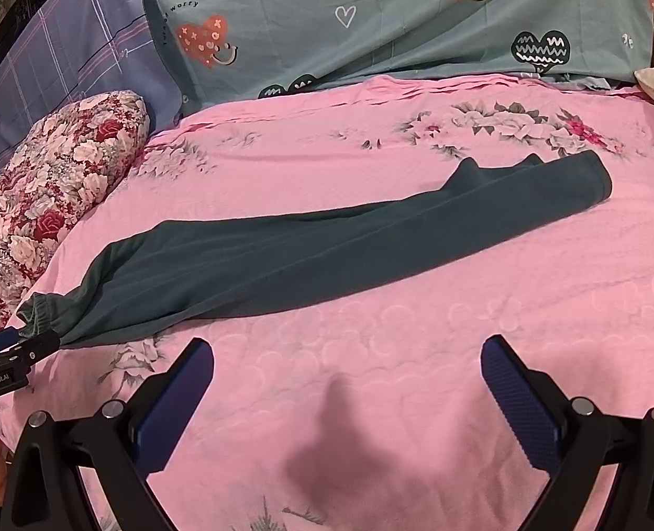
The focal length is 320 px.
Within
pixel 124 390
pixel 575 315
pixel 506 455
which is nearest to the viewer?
pixel 506 455

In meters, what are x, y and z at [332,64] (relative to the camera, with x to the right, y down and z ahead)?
(0.005, -0.413, 0.571)

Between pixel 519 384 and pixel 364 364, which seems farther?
pixel 364 364

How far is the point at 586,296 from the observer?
0.18 meters

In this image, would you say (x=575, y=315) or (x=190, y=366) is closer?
(x=190, y=366)

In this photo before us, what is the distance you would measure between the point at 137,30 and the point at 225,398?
32.64 inches

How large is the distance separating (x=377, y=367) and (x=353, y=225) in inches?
5.02

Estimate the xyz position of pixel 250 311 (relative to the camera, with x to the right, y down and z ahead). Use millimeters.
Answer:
(-59, 35, 242)

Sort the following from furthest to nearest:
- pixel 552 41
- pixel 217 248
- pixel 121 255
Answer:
pixel 552 41 > pixel 121 255 > pixel 217 248

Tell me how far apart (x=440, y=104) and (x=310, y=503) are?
1.761ft

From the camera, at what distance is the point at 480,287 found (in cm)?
21.1

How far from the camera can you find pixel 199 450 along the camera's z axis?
165mm

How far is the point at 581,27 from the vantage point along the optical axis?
379 mm

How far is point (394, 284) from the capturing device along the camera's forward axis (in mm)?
234

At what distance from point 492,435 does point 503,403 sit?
2.72 inches

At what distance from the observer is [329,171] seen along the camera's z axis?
15.18 inches

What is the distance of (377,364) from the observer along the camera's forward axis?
188 mm

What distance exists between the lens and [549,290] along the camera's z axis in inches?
7.50

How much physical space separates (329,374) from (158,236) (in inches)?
11.11

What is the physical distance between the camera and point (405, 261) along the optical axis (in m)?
0.23

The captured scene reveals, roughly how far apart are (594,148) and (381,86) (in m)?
0.39

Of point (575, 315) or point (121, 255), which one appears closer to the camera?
point (575, 315)

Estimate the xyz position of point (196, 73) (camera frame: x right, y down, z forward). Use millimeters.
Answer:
(-342, -478, 664)
